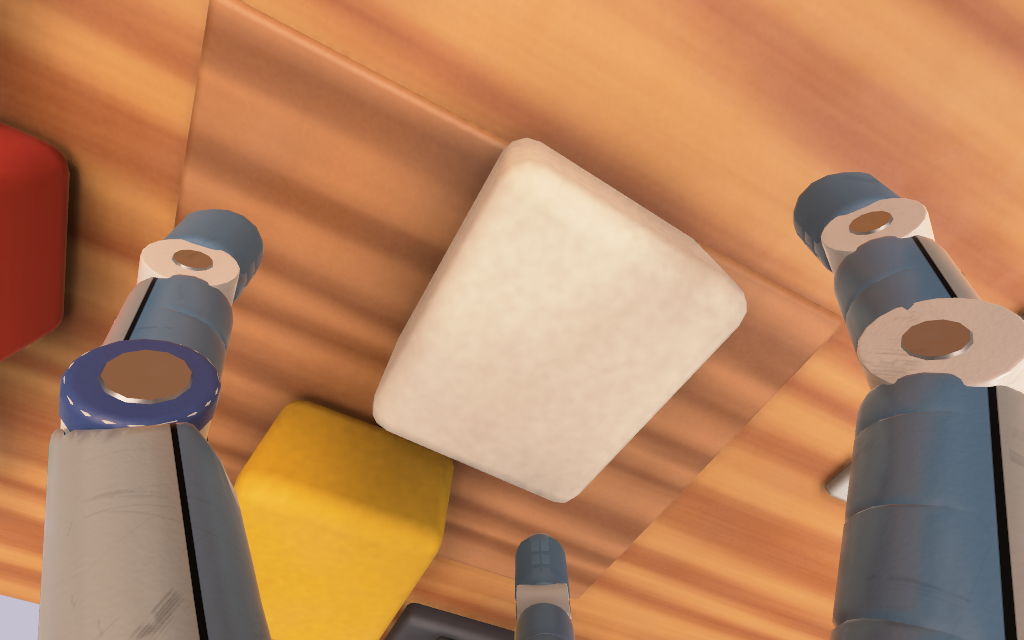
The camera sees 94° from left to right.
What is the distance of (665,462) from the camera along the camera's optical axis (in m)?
0.26

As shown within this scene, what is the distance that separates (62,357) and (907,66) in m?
0.38

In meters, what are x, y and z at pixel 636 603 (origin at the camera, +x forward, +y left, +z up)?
(0.323, -0.084, -0.192)

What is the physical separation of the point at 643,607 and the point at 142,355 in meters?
0.35

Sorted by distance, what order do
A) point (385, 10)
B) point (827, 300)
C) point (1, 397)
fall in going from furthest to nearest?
point (1, 397) > point (827, 300) > point (385, 10)

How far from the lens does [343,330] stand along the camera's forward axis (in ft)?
0.71

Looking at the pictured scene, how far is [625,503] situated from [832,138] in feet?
0.67

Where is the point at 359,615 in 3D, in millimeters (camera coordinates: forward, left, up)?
(223, 71, -138)

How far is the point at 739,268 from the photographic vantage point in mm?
202

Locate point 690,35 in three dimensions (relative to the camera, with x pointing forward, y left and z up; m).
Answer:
(0.163, -0.061, 0.097)

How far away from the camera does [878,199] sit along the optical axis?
0.302 feet

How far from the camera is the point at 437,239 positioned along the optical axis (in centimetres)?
19.7

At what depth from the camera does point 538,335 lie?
14.8cm

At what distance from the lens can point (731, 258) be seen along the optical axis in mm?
202

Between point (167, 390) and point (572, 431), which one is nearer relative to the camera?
point (167, 390)

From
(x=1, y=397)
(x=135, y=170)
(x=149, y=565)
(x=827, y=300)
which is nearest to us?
(x=149, y=565)

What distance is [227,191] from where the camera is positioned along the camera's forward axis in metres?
0.19

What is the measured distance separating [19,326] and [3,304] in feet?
0.05

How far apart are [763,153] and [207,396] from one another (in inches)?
7.65

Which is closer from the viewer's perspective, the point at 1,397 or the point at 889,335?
the point at 889,335

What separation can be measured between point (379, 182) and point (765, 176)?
150 mm

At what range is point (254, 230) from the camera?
11.3cm

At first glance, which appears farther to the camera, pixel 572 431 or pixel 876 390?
pixel 572 431
